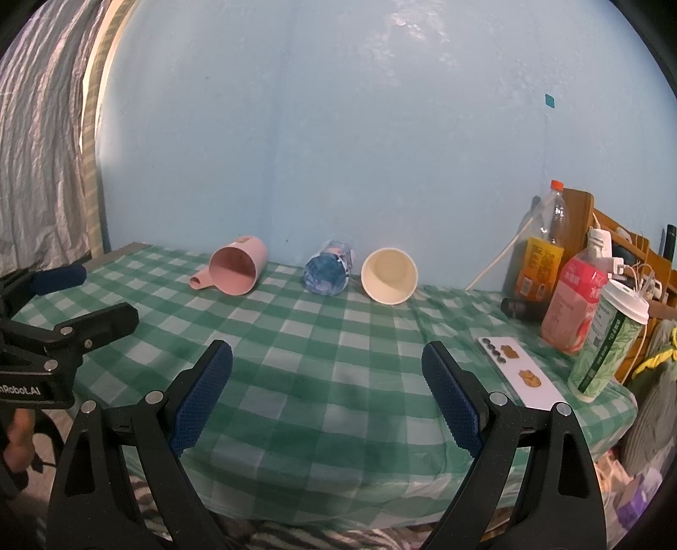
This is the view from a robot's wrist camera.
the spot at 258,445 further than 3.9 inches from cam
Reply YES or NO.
YES.
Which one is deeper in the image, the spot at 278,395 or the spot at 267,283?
The spot at 267,283.
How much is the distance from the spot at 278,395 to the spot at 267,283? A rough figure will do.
9 inches.
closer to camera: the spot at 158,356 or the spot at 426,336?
The spot at 158,356.
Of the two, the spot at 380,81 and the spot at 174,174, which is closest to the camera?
The spot at 380,81.
